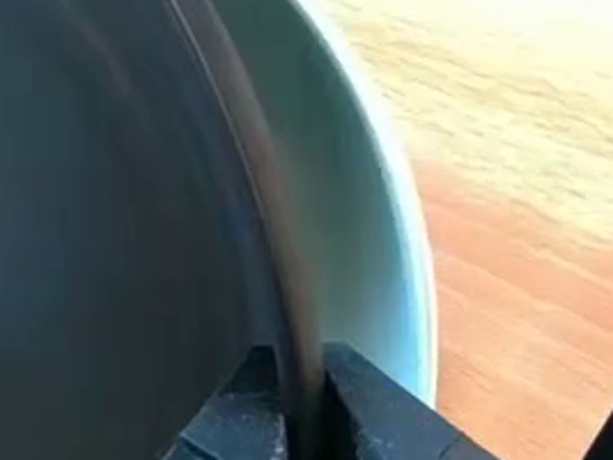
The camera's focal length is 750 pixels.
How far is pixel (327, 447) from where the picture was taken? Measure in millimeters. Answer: 88 millimeters
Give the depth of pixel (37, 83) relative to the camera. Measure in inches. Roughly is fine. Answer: 5 inches
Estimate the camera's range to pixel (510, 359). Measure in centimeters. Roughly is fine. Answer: 17 centimeters
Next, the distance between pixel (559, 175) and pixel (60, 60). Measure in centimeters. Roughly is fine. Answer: 11 centimeters
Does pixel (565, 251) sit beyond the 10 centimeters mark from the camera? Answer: Yep
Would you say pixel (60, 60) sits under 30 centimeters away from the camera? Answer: Yep
